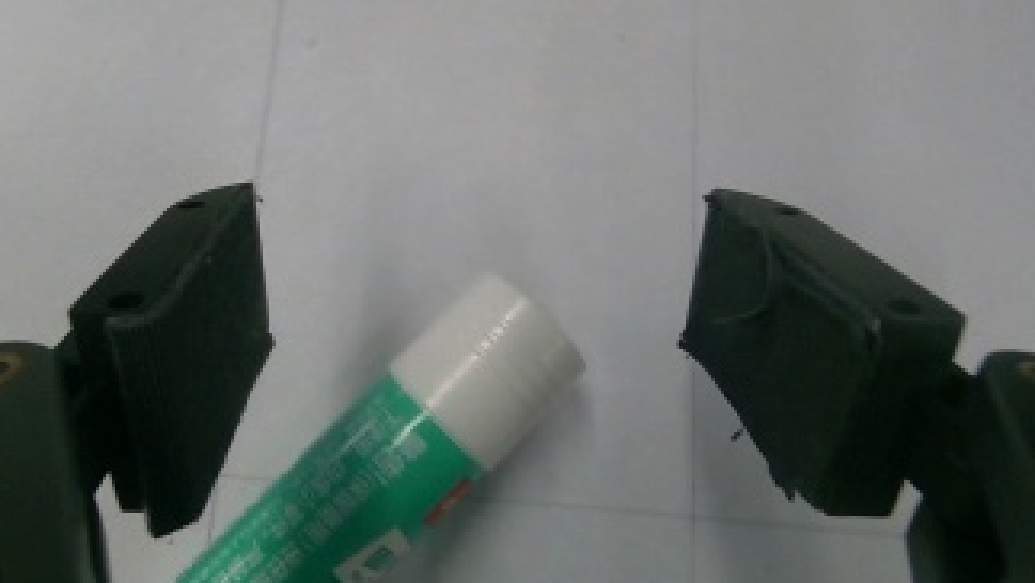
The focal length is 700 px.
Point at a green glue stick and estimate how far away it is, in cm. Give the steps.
Pixel: (389, 469)
Edge pixels: (301, 459), (398, 556)
Size in the image = √((398 - 301)² + (556 - 459)²) = 137 px
Real size ≈ 2.3 cm
Depth = focal length × real size / size in the image = 700 × 2.3 / 137 = 11.8 cm
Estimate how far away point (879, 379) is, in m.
0.07
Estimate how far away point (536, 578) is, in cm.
13.2
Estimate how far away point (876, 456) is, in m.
0.08
